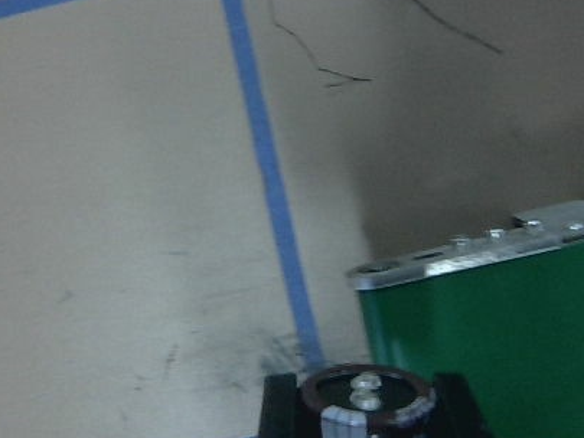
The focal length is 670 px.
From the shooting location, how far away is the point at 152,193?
33.8 centimetres

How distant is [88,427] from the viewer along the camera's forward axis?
1.155 feet

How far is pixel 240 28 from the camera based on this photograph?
32.6 cm

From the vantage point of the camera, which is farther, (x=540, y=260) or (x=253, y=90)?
(x=253, y=90)

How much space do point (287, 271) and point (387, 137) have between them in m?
0.083

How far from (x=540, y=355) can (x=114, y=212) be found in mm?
210

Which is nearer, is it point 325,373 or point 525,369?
point 325,373

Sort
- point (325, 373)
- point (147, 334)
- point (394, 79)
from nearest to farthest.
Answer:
point (325, 373)
point (394, 79)
point (147, 334)

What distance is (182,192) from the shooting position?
337 millimetres

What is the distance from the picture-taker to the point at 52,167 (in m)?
0.340

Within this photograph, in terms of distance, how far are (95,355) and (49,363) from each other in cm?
2.4

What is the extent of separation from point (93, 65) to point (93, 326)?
132 millimetres

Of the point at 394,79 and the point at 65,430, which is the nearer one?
the point at 394,79

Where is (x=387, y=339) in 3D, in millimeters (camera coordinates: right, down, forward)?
(38, 48, 268)

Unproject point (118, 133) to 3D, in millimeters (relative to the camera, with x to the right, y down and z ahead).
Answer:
(-87, -43, 336)

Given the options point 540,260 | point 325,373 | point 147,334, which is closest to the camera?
point 325,373

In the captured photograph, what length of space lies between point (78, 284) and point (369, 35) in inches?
7.59

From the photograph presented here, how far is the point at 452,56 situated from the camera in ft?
1.051

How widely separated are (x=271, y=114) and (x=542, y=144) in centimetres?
13.4

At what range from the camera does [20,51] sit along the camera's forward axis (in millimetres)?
335

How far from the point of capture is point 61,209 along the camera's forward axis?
0.342 metres

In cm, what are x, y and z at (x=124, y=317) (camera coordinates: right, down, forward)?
(-8.5, 5.0, 34.5)

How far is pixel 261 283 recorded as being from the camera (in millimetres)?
338
